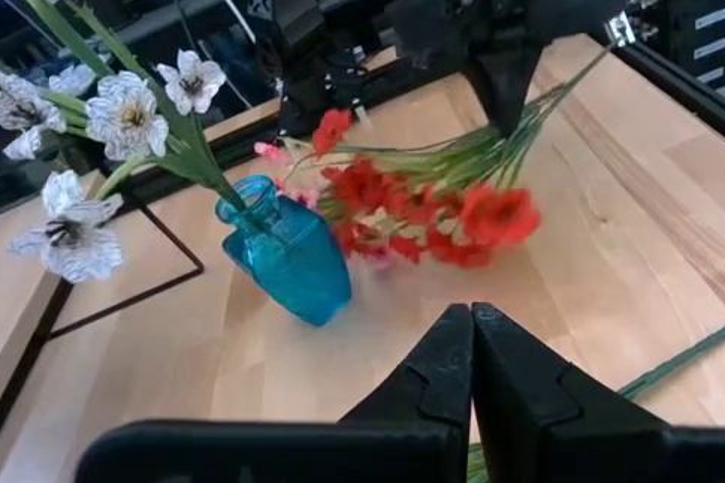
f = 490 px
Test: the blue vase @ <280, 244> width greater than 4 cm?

Yes

